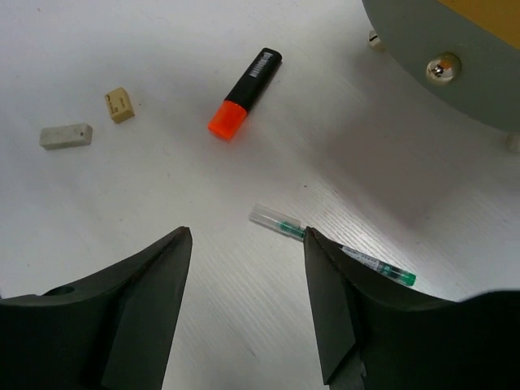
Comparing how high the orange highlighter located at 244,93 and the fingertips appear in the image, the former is higher.
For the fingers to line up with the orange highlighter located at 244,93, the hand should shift 1.0 centimeters to the left.
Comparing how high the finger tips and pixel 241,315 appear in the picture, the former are higher.
